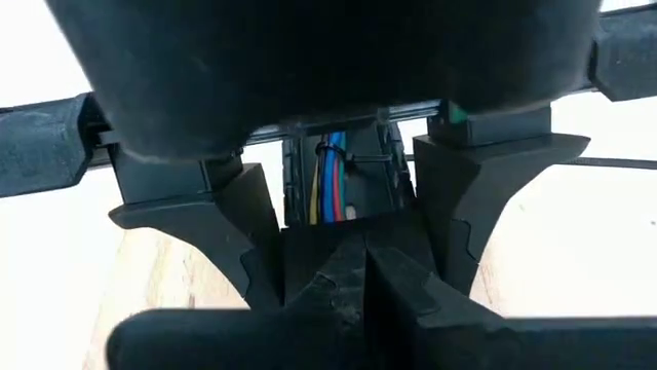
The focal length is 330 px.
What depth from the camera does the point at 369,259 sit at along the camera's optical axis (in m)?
0.085

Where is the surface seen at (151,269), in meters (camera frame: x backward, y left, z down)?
(-0.139, 0.076, 0.035)

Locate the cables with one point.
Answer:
(331, 190)

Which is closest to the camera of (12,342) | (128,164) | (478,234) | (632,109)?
(128,164)

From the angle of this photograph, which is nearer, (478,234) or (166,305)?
(478,234)

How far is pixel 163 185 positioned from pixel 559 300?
0.143 metres

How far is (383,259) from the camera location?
83 millimetres

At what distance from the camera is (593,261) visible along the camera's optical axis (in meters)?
0.132

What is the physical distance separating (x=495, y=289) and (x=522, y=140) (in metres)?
0.073

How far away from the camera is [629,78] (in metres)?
0.074

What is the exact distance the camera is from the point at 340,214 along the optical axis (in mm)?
114

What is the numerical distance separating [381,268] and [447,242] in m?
0.029

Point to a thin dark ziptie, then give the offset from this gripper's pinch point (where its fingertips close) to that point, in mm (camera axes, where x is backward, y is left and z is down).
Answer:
[350,158], offset (-14, 3, -29)

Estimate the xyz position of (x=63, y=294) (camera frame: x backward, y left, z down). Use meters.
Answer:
(-0.135, 0.110, 0.044)

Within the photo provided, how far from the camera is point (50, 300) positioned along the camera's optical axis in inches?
5.27

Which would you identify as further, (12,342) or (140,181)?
(12,342)

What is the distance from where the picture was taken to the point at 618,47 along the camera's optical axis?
0.071 metres

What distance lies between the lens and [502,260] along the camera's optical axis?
0.443ft

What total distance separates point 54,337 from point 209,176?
0.107 m
